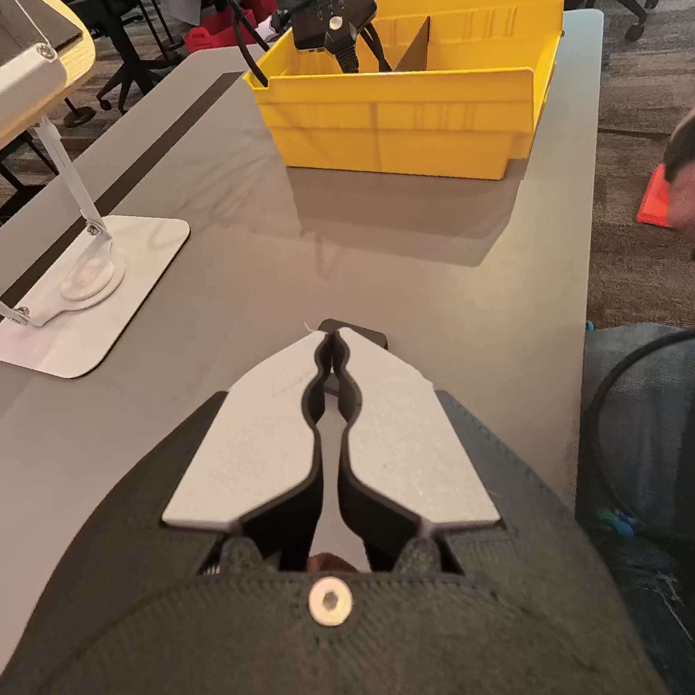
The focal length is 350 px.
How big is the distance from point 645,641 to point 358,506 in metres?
0.238

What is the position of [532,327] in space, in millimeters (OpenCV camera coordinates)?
(144, -15, 279)

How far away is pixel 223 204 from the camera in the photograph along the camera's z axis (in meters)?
0.438

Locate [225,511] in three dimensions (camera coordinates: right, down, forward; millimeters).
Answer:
(-23, 31, 63)

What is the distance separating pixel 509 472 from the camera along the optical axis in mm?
72

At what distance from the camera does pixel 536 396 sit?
9.80 inches

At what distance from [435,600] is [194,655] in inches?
1.29

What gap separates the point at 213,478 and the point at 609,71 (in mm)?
2498

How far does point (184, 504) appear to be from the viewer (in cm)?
6.3

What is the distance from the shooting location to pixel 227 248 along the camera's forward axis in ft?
1.282

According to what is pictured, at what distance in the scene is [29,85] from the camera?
26.8 cm

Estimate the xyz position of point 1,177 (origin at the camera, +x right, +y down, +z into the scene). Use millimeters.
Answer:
(-2307, -1123, 2243)

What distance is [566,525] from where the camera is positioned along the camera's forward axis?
0.063 m

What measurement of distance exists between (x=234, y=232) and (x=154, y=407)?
220 mm

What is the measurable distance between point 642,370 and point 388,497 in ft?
1.020

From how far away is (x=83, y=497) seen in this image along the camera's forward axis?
0.256 m

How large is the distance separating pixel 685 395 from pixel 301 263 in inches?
13.05

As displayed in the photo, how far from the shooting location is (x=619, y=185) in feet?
4.393
